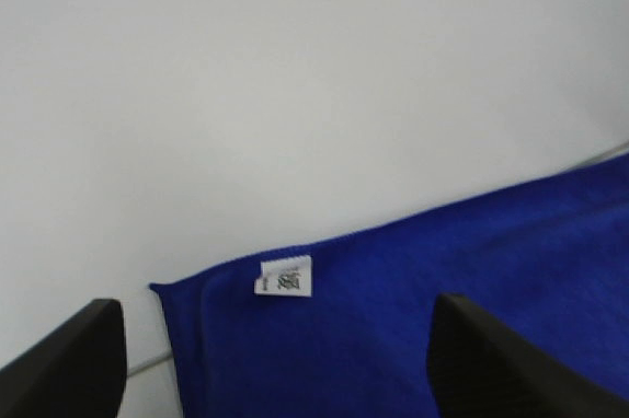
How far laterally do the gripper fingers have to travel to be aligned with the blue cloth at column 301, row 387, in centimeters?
Right: 1.4 cm.
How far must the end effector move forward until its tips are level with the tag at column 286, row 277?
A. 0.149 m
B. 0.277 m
A
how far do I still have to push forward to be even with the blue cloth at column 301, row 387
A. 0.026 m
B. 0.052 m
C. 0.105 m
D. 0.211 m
C
